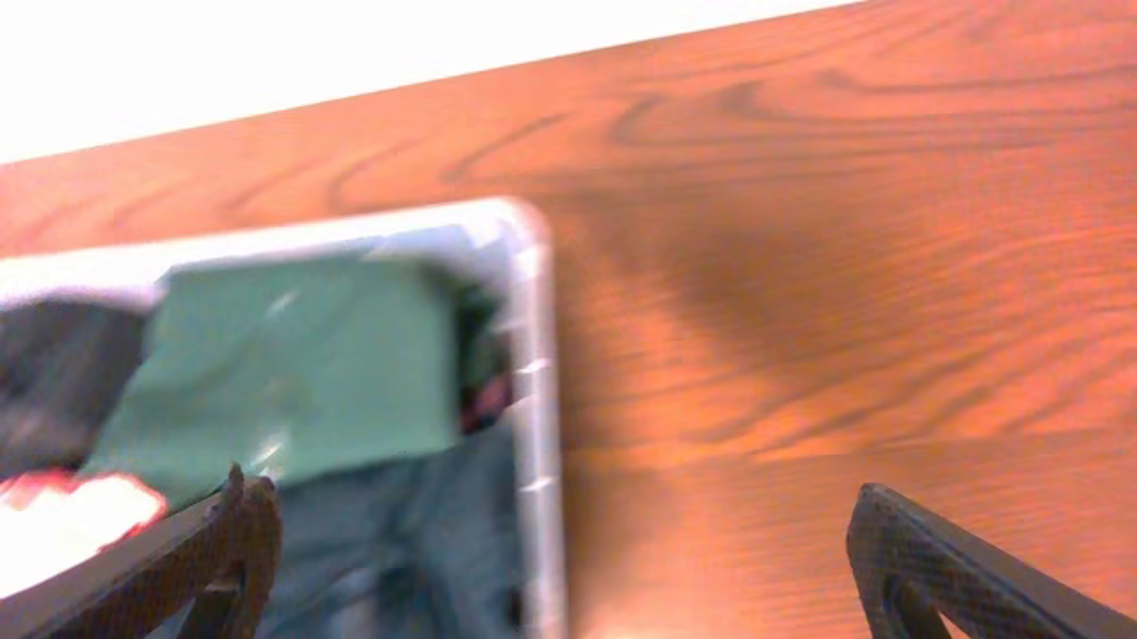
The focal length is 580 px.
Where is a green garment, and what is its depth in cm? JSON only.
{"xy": [297, 378], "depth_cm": 26.9}
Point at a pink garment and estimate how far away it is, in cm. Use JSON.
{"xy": [68, 515], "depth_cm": 24.9}
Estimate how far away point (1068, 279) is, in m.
0.36
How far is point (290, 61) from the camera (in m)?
0.48
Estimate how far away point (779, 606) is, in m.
0.33
